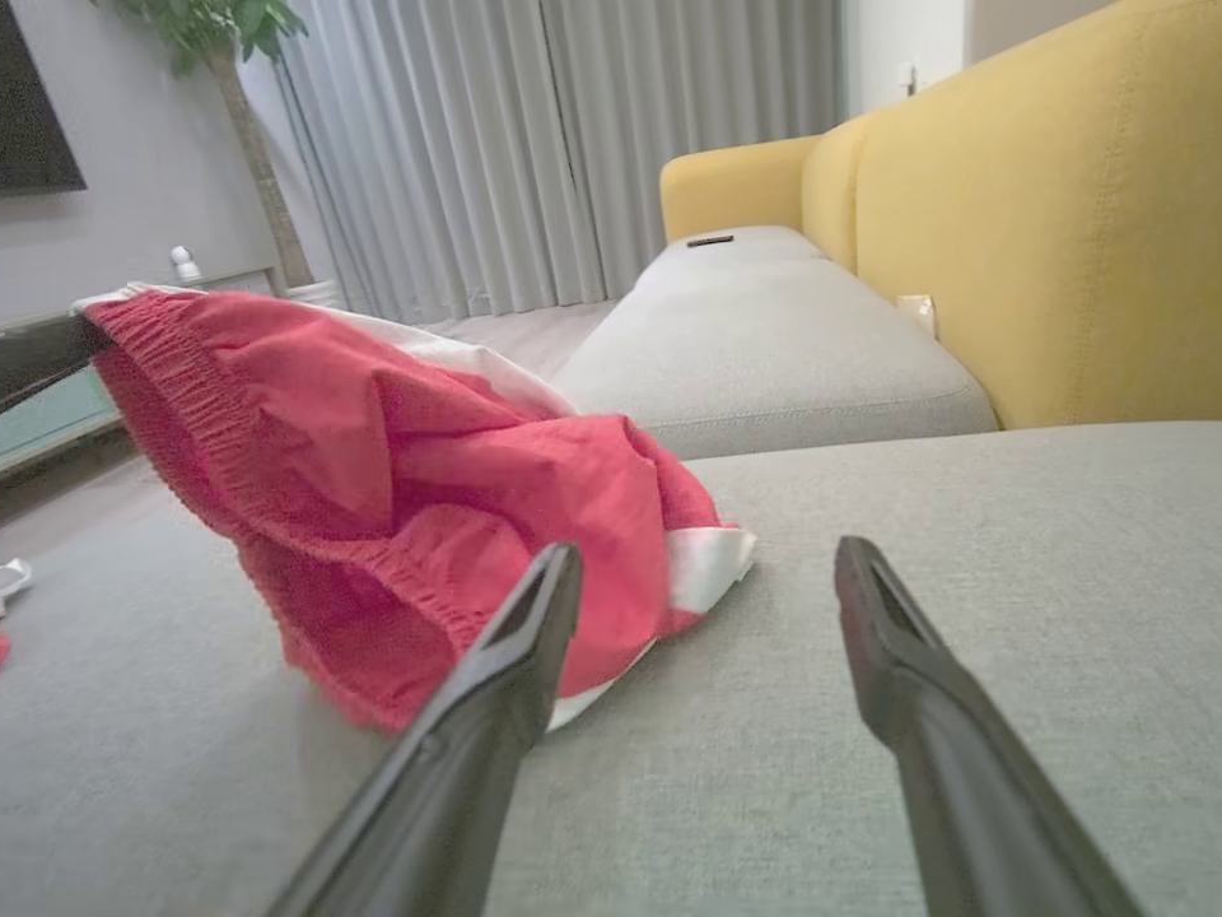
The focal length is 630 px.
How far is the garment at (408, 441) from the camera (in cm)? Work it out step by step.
True size ~ 13.0 cm
Endpoints: (258, 591), (497, 353)
Size in the image = sqrt((497 - 258)**2 + (591 - 353)**2) = 337 px
Distance from the camera = focal length * true size / size in the image = 630 * 13.0 / 337 = 24.3 cm
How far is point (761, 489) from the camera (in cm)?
40.5
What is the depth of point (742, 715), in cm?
23.6
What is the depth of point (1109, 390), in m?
0.580
